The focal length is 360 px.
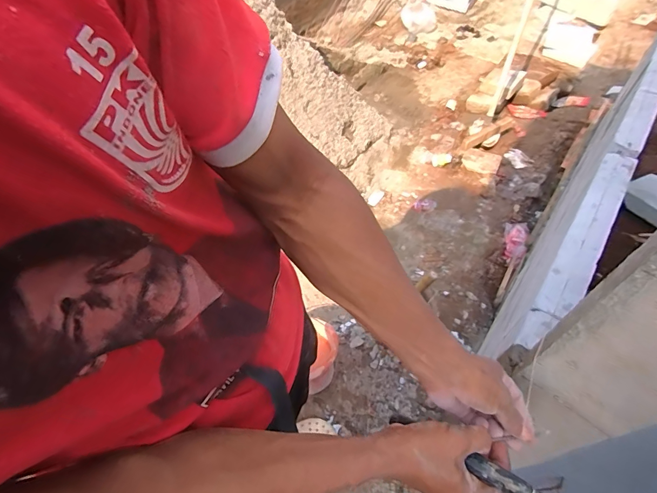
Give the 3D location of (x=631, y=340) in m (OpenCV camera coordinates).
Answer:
(0.287, 0.089, 0.344)

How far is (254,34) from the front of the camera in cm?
21.9

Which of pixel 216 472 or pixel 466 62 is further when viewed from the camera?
pixel 466 62

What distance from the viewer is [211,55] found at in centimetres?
19.2

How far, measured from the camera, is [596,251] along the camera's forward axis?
76.4cm

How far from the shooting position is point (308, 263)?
33.8 cm

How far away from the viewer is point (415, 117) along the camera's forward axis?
2.077 m

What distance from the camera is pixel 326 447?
1.142ft

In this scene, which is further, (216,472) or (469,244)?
(469,244)

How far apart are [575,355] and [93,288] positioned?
46.8 centimetres

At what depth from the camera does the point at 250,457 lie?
32.1 centimetres

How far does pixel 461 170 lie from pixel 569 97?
0.923 meters

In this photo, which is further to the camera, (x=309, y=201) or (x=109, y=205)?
(x=309, y=201)

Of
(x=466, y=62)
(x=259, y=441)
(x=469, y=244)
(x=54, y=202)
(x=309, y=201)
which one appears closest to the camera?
(x=54, y=202)

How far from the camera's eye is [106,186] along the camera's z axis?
16.0 centimetres

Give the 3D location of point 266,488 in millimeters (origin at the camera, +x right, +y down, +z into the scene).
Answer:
(-53, 206, 309)

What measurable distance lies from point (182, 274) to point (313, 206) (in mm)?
115

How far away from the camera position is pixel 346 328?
1363 millimetres

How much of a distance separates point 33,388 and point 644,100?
1480mm

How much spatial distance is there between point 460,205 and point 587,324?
58.35 inches

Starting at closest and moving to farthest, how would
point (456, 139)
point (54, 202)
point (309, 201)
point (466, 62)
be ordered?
point (54, 202) → point (309, 201) → point (456, 139) → point (466, 62)

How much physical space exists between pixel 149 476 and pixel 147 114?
0.875ft

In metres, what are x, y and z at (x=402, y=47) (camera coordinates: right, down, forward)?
(0.514, -1.387, 2.534)
